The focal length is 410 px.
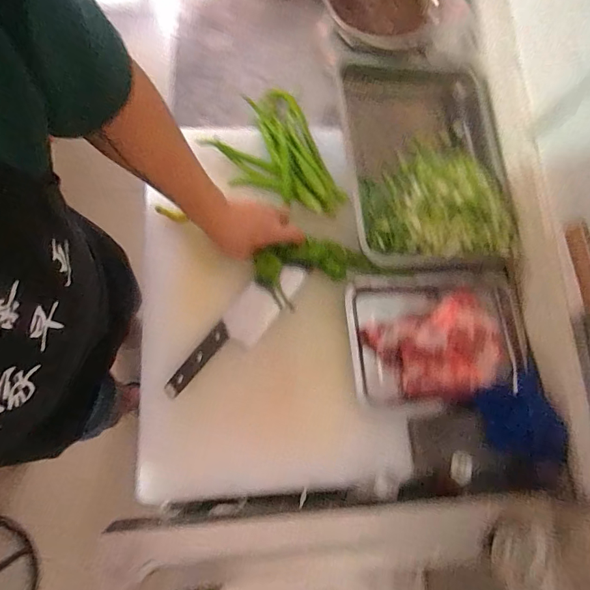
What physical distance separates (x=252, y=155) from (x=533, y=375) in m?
0.583

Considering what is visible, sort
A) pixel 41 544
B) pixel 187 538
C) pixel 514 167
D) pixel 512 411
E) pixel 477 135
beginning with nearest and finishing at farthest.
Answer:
1. pixel 187 538
2. pixel 512 411
3. pixel 514 167
4. pixel 477 135
5. pixel 41 544

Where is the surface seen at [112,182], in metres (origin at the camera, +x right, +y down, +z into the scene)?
(-0.411, -0.255, 0.918)

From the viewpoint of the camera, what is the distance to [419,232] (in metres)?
0.694

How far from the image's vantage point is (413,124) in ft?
2.535

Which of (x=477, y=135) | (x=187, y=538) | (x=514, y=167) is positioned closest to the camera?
(x=187, y=538)

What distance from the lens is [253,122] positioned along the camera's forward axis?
0.726 m

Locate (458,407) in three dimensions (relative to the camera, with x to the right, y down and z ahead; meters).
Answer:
(0.268, 0.184, 0.664)

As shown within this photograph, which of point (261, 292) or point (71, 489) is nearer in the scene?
point (261, 292)

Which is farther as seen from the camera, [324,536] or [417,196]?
[417,196]

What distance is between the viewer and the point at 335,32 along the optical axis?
31.26 inches

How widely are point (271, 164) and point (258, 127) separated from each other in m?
0.079

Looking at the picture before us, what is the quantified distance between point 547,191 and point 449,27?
1.308 feet

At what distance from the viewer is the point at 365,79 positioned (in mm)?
762

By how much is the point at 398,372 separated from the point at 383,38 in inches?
23.74

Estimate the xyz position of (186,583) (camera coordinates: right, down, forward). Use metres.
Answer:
(-0.138, 0.366, 0.516)

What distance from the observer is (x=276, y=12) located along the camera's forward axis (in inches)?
33.03

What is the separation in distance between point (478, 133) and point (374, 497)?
66.4cm

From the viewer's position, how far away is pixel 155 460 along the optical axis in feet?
1.947

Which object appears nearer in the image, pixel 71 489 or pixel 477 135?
pixel 477 135

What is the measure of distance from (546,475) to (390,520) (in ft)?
0.759

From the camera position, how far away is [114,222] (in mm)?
954

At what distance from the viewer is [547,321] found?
0.633m
